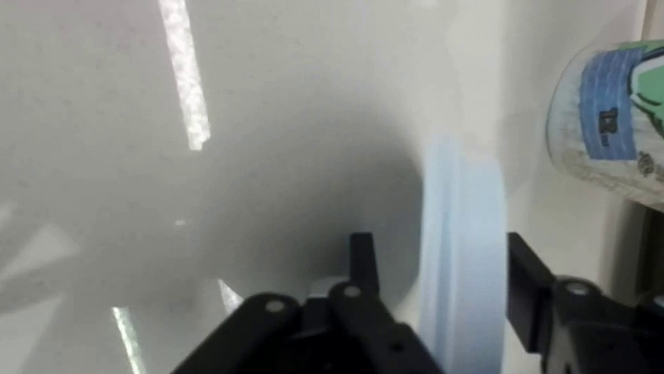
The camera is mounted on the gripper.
**In this picture, how far from the camera is pixel (89,218)?**
12.0 cm

**I need to know which of pixel (464,135) and pixel (133,220) is farther from the camera.**
pixel (464,135)

**I'm trying to figure out how much farther back pixel (400,307) is than pixel (280,77). Any idea?**
5.4 cm

**Looking at this photo, what's the depth of pixel (23,100)?**
10.7 cm

**In this picture, how far from the camera is pixel (404,247)?**
18.5 cm

